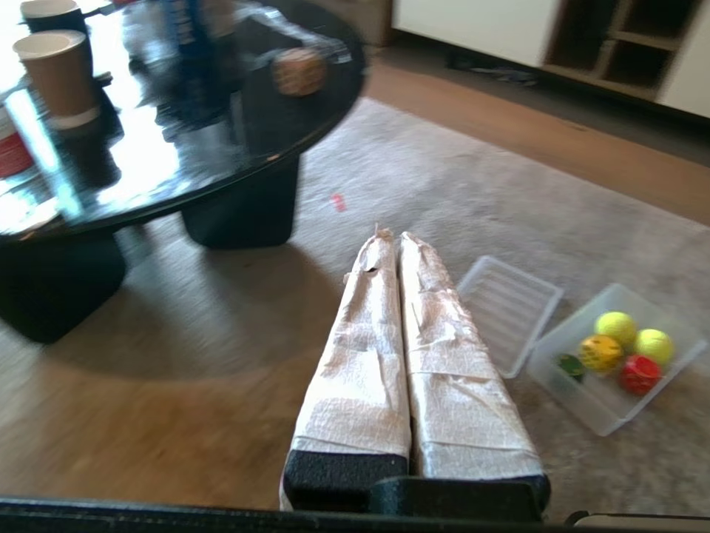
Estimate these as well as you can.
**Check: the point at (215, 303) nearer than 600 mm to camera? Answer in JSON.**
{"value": false}

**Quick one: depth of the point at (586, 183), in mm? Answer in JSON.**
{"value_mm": 1332}

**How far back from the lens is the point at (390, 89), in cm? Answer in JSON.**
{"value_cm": 174.2}

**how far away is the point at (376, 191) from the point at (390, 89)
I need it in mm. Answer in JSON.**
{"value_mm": 641}

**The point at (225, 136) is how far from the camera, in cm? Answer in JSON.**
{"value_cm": 61.3}

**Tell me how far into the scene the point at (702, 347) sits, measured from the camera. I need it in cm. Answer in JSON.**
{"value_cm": 83.6}

